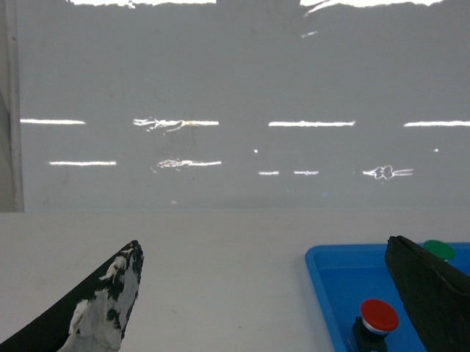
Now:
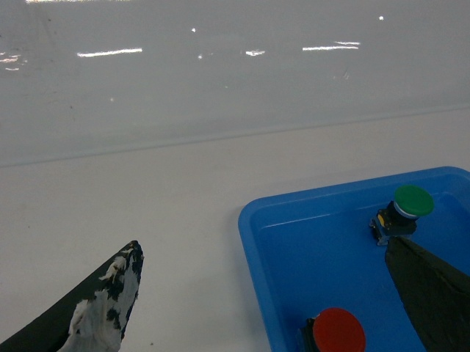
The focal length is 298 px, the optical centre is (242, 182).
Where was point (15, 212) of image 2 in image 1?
[149, 240]
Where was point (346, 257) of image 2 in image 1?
[390, 295]
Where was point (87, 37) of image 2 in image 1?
[215, 137]
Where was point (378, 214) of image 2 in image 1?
hidden
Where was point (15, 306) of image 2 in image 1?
[150, 293]
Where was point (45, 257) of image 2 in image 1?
[168, 268]
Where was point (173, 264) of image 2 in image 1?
[256, 283]
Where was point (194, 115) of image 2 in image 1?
[272, 192]
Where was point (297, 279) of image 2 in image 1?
[349, 304]
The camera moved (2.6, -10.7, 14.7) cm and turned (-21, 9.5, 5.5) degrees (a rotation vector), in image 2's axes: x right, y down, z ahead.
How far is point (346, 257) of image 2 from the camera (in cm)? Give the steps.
Same point in image 1: (390, 295)
Lens distortion: small
With the camera's turn undone = (390, 295) rotated by (21, -9.5, -5.5) degrees = (330, 167)
Disparity in y = 167 - 257 = -90 px
Pixels from centre = 167 - 182 = -15 px
Depth = (focal length * move down - pixels from centre * move ahead) / disparity = (298 * (-10.7) - (-15) * 14.7) / (-90) = (-3188.6 - (-220.5)) / (-90) = -2968.1 / (-90) = 33.0 cm
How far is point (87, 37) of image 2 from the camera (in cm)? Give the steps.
Same point in image 1: (215, 137)
Lens distortion: small
With the camera's turn undone = (215, 137) rotated by (21, -9.5, -5.5) degrees = (145, 15)
Disparity in x = 145 - 87 = 58 px
Pixels from centre = 145 - 242 = -97 px
Depth = (focal length * move right - pixels from centre * move ahead) / disparity = (298 * 2.6 - (-97) * 14.7) / 58 = (774.8 - (-1425.9)) / 58 = 2200.7 / 58 = 37.9 cm
